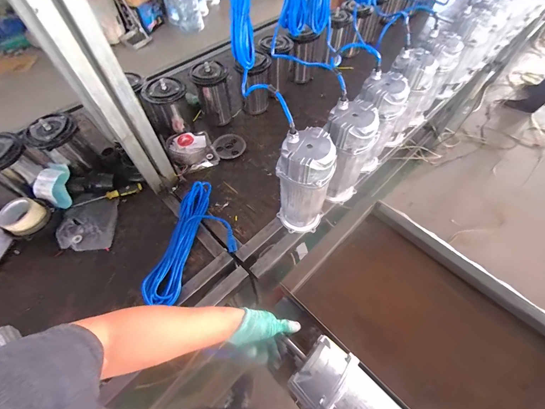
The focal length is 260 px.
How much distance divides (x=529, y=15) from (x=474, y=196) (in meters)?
1.183

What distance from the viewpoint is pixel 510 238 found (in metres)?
1.830

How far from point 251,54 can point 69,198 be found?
2.341 feet

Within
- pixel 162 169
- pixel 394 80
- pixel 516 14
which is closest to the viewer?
pixel 394 80

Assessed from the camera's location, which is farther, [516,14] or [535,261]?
[535,261]

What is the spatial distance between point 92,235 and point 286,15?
919 mm

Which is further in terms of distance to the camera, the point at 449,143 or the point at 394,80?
the point at 449,143

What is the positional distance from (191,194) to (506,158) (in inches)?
97.04

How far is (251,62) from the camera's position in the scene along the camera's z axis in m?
0.731

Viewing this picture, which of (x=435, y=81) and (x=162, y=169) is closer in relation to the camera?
(x=162, y=169)

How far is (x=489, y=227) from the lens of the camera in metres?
1.913

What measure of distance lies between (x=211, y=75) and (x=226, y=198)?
454 millimetres

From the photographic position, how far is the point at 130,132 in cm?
67.7

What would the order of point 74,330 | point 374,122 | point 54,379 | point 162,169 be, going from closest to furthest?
point 54,379 < point 74,330 < point 374,122 < point 162,169

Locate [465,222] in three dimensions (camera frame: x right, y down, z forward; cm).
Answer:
(146.5, 14.2, 198.0)

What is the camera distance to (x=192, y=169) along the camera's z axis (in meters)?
0.918

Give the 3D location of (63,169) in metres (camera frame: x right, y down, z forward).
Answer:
(-0.654, -0.110, 0.809)

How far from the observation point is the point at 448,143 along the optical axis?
83.81 inches

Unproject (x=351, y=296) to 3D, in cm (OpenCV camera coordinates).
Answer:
(28.9, 33.6, 94.8)

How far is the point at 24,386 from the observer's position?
233 mm

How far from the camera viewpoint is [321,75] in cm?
124.3

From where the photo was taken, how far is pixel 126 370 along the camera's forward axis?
1.282ft

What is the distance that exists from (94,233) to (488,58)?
1961mm
